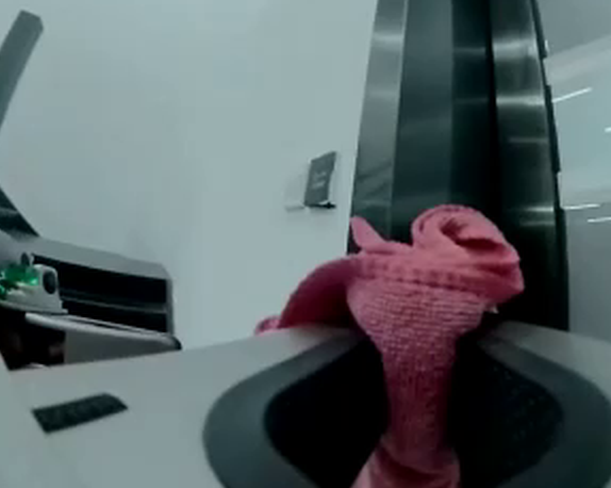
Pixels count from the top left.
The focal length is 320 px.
(1) Which sits in front relative to the camera, pixel (179, 18) or pixel (599, 126)?
(A) pixel (599, 126) (B) pixel (179, 18)
Solution: (A)
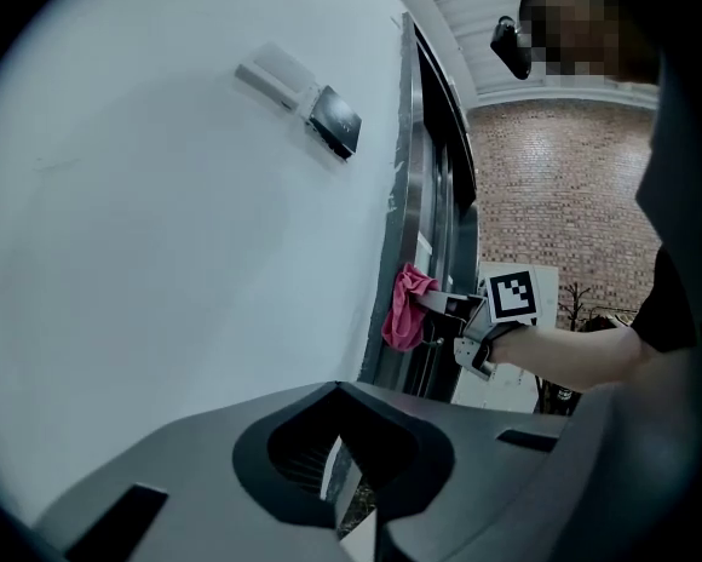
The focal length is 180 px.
(2) Which sits in front relative to the camera, pixel (293, 269) or pixel (356, 338)?
(A) pixel (356, 338) (B) pixel (293, 269)
Solution: (B)
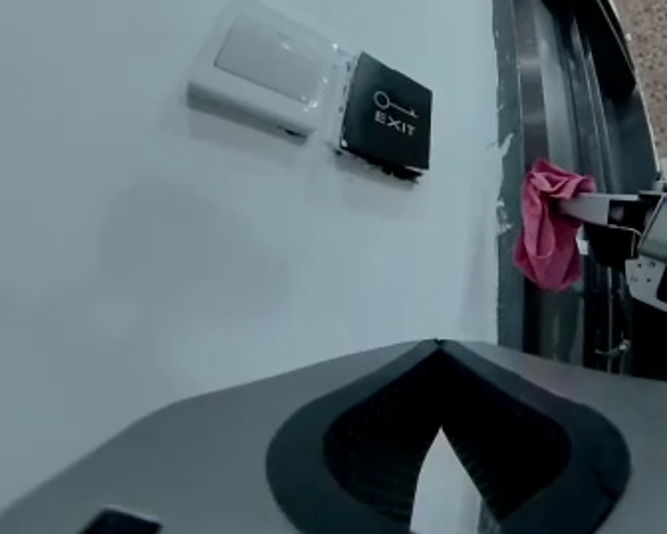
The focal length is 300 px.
(3) Which sits in front relative to the camera, pixel (344, 145) or pixel (546, 213)?
(A) pixel (344, 145) (B) pixel (546, 213)
Solution: (A)
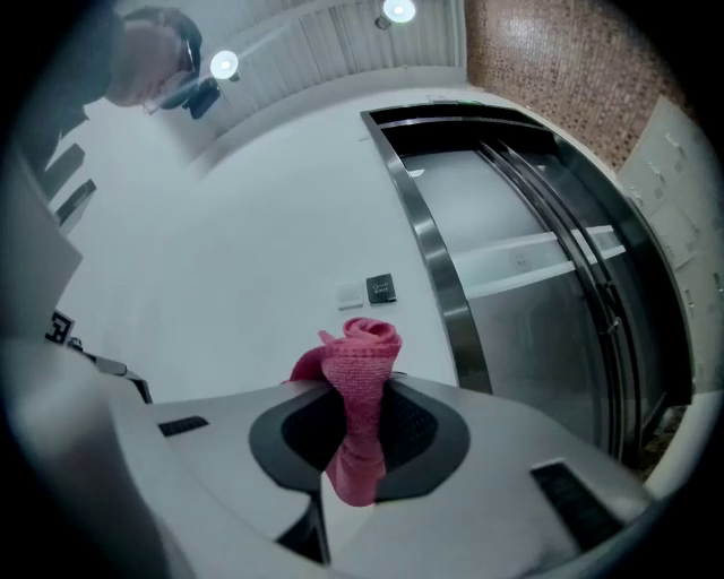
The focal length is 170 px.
(4) Which sits in front relative to the camera, pixel (507, 343) or pixel (346, 398)?
(A) pixel (507, 343) (B) pixel (346, 398)
Solution: (B)
